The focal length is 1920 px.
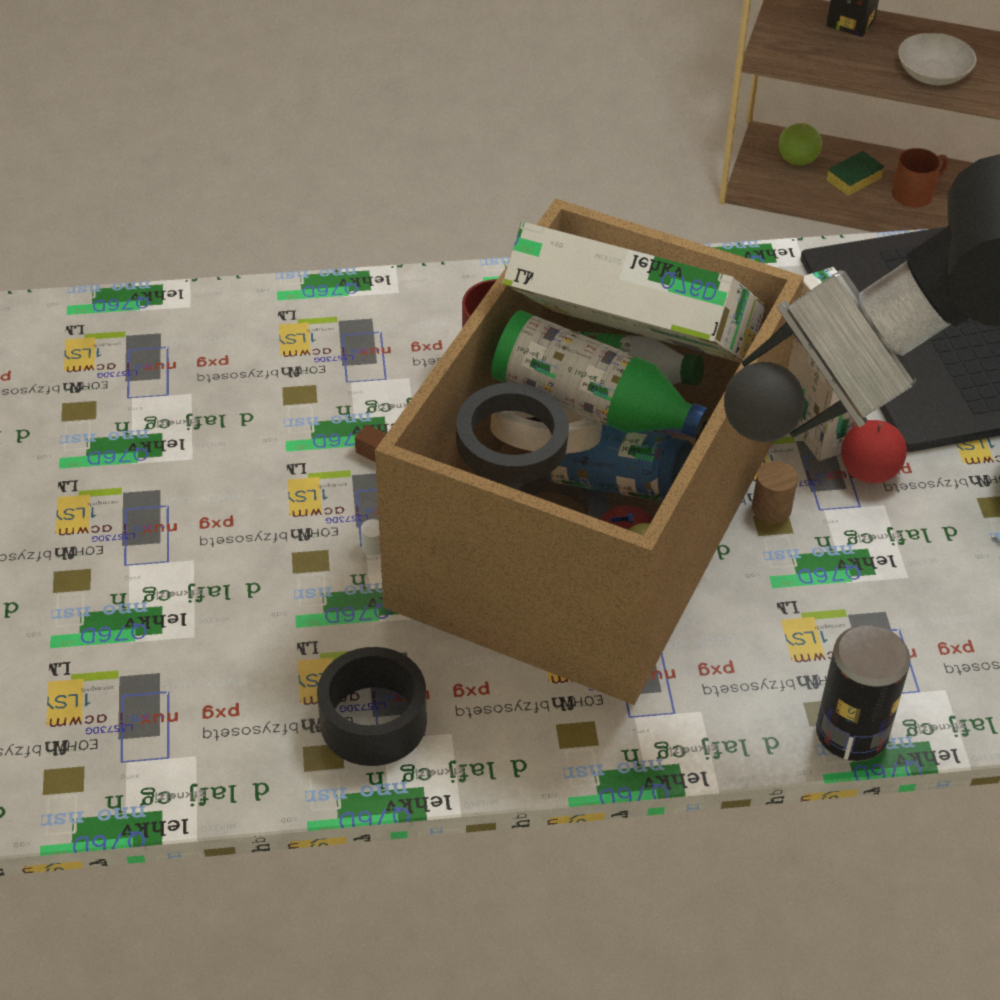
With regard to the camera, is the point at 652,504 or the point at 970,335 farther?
the point at 970,335

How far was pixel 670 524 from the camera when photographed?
163.8 cm

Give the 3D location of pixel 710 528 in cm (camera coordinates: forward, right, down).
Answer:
(182.1, 19.9, 2.7)

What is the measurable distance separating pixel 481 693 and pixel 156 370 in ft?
1.789

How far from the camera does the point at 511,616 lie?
1755mm

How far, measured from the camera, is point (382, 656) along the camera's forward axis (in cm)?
173.9

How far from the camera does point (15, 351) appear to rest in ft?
6.773

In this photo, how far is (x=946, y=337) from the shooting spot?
2.079 meters

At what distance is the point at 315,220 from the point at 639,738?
1967mm

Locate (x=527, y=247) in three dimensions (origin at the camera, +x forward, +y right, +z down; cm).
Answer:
(176.0, 2.5, -23.1)

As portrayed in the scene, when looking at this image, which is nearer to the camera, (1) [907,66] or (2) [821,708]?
(2) [821,708]

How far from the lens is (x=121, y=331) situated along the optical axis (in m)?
2.087

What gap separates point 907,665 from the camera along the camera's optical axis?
64.97 inches

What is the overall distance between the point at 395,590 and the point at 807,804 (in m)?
1.082

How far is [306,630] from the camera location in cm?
181.8

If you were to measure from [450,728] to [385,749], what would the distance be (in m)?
0.073

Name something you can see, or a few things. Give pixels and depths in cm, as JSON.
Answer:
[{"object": "cap", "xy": [370, 537], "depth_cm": 186.0}, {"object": "jar", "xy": [626, 464], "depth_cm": 182.9}]

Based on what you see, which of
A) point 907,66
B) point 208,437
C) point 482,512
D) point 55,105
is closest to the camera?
point 482,512
